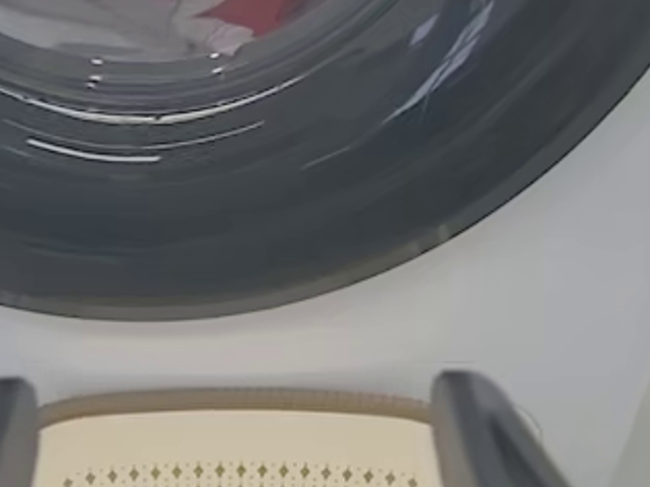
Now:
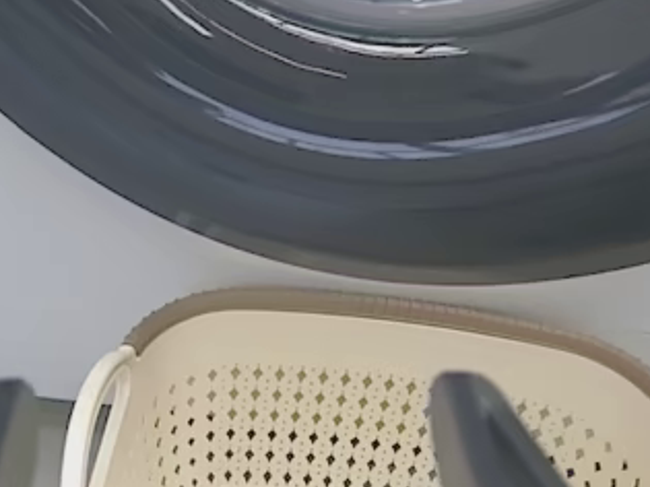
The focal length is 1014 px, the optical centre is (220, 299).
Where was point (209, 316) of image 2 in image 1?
[57, 428]
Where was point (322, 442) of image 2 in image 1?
out of view
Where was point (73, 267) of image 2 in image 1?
out of view
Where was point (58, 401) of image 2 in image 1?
out of view
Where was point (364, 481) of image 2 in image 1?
out of view
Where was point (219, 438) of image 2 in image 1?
out of view
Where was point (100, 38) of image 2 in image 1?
out of view
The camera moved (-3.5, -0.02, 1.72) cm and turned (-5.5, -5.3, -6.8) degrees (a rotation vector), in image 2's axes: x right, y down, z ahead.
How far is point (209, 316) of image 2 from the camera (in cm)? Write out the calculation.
Same point in image 1: (57, 428)
Lens distortion: small
Without the rotation = (57, 428) rotated by (5.5, 5.3, 6.8) degrees = (145, 315)
Shift in x = 145 - 209 = -64 px
Pixels from centre = 145 - 220 = -75 px
Depth = (focal length × move right - pixels from centre × move ahead) / shift = (1014 × (-3.5) - (-75) × 1.72) / (-64) = (-3549 - (-129)) / (-64) = -3420 / (-64) = 53.4 cm
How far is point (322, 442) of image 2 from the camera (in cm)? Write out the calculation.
Same point in image 1: out of view, so can't triangulate
Depth ≈ 59.4 cm
